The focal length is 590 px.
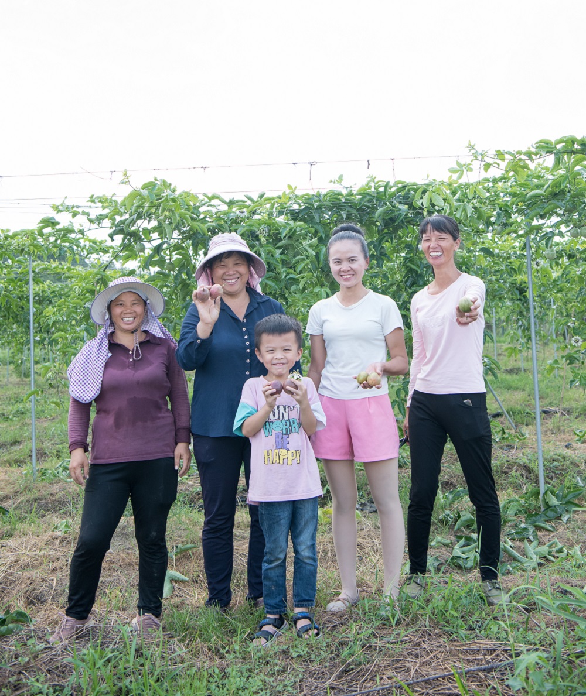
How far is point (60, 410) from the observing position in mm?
8195

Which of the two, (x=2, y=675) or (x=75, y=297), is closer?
(x=2, y=675)

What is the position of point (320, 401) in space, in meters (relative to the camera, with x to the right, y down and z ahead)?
(0.11, 0.21, 2.33)

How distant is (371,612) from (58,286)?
7.40 metres

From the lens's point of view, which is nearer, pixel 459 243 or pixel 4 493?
pixel 459 243

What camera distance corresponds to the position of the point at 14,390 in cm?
1095

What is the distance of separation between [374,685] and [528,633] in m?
0.52

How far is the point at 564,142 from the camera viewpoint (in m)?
2.90

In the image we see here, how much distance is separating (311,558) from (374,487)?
37 centimetres

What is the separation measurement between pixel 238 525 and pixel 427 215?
209cm

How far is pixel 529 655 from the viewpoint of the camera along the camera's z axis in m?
1.50

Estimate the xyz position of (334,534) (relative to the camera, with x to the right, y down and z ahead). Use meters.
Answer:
(0.17, 0.74, 2.36)

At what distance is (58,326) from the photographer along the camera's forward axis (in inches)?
276

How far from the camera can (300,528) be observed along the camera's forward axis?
7.09 ft

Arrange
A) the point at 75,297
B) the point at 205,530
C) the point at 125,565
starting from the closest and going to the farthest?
the point at 205,530, the point at 125,565, the point at 75,297

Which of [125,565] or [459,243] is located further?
[125,565]

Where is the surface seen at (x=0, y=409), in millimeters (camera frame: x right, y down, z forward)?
(-4208, 885, 8539)

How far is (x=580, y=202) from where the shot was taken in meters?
3.09

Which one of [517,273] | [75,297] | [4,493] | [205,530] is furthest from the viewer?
[517,273]

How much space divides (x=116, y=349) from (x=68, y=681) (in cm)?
112

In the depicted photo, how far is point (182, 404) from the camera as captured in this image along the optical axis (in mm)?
2342

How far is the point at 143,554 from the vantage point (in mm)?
2219

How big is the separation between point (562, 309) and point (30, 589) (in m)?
6.20
